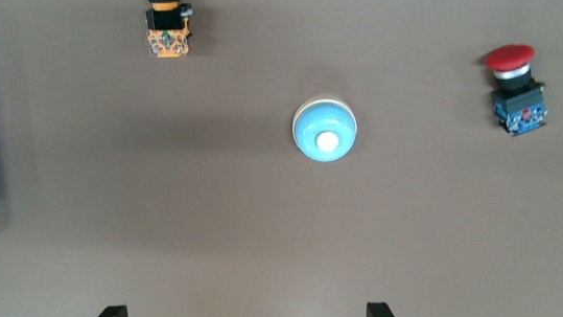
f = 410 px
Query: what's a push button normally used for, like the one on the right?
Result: It's pressed to switch an electrical circuit, for example to start or stop a machine.
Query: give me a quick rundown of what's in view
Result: A plain greyish surface with a round light blue object with a white center, a red-topped push button with a blue base at right, a partly cut-off black and orange part at the top, and two dark tips at the bottom edge that are probably the gripper's.
Query: The red-capped push button near (514, 88) — how much sideways and how much up or down to line up, in m?
Result: 0.231 m to the right; 0.104 m up
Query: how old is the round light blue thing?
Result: Can't tell its age from a photo.
Query: side-to-side offset of the point near (165, 10) from fingertips
Measure in m.
Result: 0.080 m to the left
Query: What's the approach-axis offset to the red-capped push button near (514, 88) from the fingertips, in m?
Result: ~0.212 m
